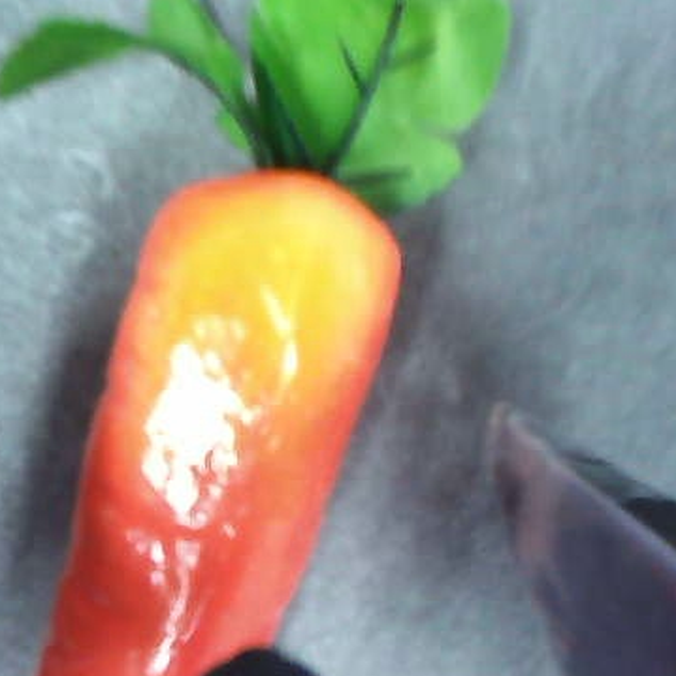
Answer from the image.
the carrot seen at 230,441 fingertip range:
2 cm
